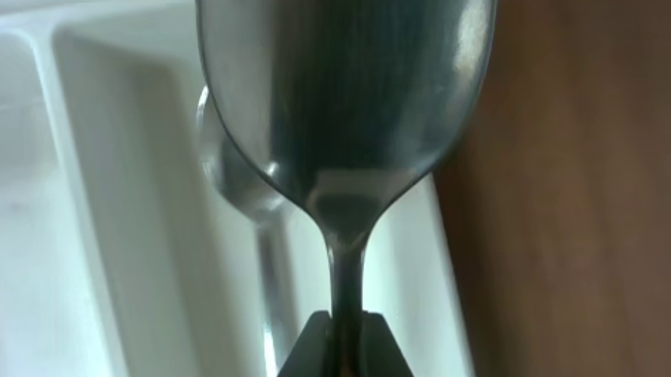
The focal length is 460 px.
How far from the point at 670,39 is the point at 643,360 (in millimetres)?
169

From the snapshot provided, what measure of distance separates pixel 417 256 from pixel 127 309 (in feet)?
0.407

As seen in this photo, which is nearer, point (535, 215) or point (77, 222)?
point (77, 222)

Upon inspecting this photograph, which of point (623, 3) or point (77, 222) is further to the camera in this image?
point (623, 3)

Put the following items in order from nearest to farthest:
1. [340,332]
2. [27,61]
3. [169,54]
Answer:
1. [340,332]
2. [27,61]
3. [169,54]

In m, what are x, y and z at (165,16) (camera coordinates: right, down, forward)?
(-0.072, -0.073, 0.192)

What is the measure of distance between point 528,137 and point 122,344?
208 millimetres

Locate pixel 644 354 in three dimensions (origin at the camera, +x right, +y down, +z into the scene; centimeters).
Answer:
(15.8, 8.5, 23.5)

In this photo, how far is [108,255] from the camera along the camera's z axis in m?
0.197

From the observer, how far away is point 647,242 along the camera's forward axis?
235mm

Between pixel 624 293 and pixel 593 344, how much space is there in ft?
0.101

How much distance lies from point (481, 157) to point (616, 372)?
0.425 ft

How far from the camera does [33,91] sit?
18.6 centimetres

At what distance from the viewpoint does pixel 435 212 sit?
0.174 m

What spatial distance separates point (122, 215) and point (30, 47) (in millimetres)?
73

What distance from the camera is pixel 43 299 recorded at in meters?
0.197

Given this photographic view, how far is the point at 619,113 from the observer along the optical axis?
23.3 cm

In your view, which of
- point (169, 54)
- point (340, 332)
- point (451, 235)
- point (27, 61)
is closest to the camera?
point (340, 332)

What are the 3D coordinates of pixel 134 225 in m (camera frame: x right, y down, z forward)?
(-0.086, 0.016, 0.199)

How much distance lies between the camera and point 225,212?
0.670 feet

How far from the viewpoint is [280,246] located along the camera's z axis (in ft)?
0.686

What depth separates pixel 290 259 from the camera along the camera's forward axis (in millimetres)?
210

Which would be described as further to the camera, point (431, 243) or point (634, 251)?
point (634, 251)
